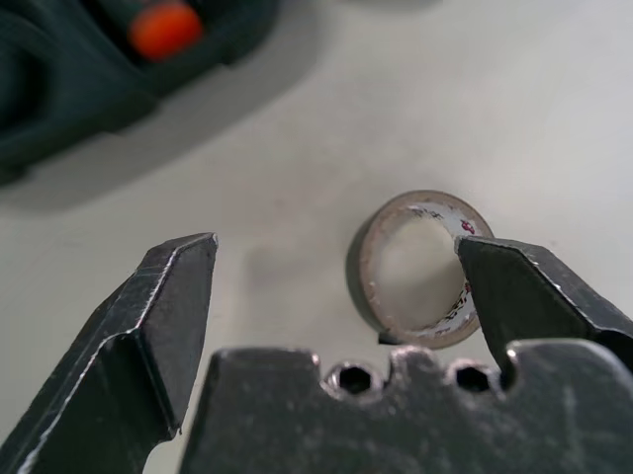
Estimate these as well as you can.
> Find the distance between the surface at 529,271 and the camera. No need to be exact. Reply in plain English.
I'd say 3 inches.
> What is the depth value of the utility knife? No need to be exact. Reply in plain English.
No utility knife in view, so I can't say.
> At which pixel can you see the small tape roll, and how far away, in inches?
419,268, 5 inches
